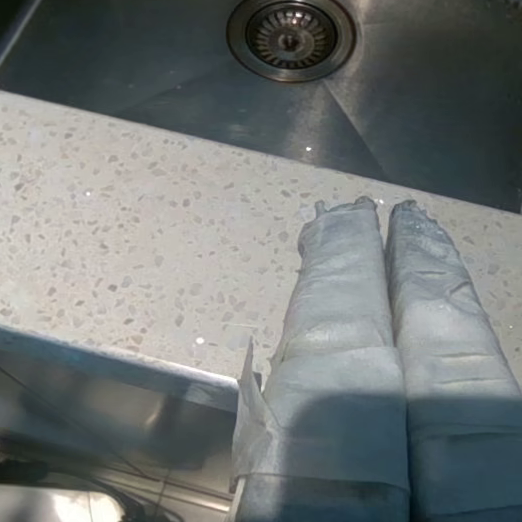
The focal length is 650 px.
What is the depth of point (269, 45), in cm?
61.4
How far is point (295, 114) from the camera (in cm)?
58.0
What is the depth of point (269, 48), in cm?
61.2
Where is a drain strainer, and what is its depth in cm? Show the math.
Pixel: (289, 32)
Endpoints: (227, 34), (353, 34)
Size in the image = 353 − 227 = 126 px
Real size ≈ 12.2 cm
Depth = focal length × real size ÷ size in the image = 650 × 12.2 ÷ 126 = 62.9 cm
